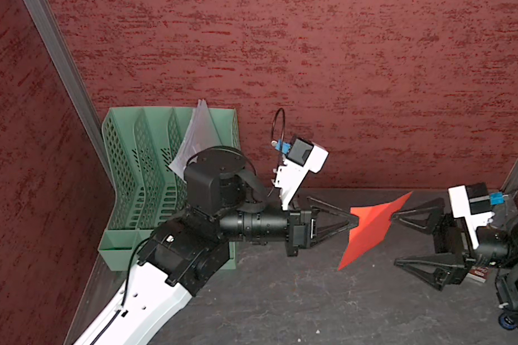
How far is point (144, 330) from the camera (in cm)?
44.2
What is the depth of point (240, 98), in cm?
102.7
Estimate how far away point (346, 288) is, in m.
1.02
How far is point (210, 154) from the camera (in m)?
0.48
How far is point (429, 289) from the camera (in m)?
1.02
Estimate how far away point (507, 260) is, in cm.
56.8
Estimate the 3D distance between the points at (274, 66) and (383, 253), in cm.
55.0
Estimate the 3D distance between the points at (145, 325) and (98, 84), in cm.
79.4
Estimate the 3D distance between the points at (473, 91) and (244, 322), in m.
0.80
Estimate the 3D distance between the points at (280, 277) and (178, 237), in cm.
58.5
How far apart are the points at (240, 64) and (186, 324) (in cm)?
62.6
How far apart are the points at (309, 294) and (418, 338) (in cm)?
27.5
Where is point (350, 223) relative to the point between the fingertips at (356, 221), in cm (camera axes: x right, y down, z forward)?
-0.8, 0.3, -0.4
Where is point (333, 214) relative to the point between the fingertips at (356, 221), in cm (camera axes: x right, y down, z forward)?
-3.2, -0.9, -1.8
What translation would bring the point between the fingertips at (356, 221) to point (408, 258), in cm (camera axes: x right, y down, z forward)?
7.2, 5.2, 0.0
